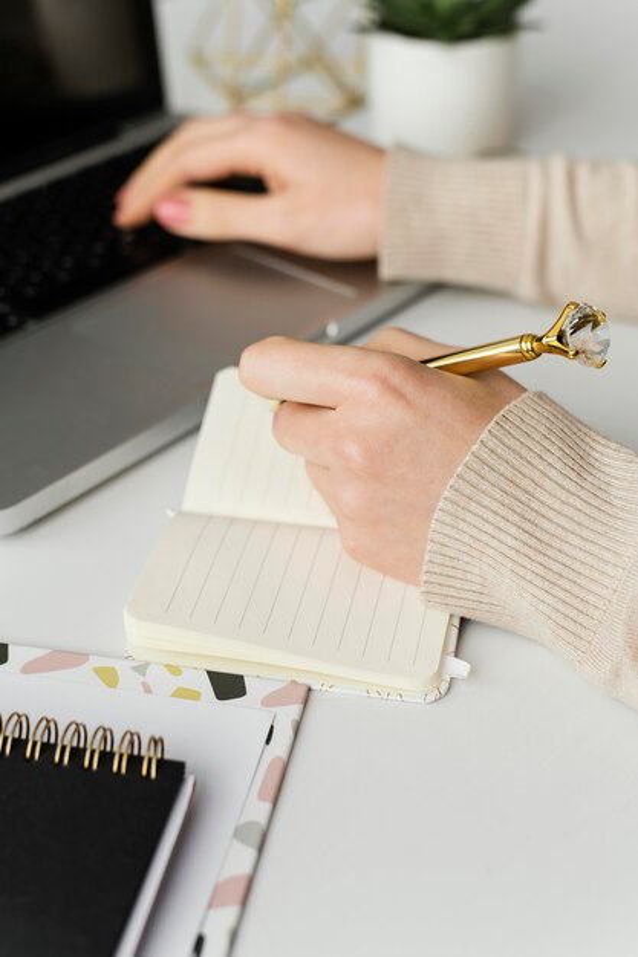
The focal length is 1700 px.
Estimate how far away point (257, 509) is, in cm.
67.9
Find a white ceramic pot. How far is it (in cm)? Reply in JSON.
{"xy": [441, 94], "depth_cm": 94.3}
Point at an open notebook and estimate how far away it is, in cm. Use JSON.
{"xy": [276, 574], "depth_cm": 64.7}
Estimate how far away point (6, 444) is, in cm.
70.3
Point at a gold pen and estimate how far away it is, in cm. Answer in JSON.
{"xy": [528, 346], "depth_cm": 62.5}
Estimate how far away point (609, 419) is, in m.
0.737
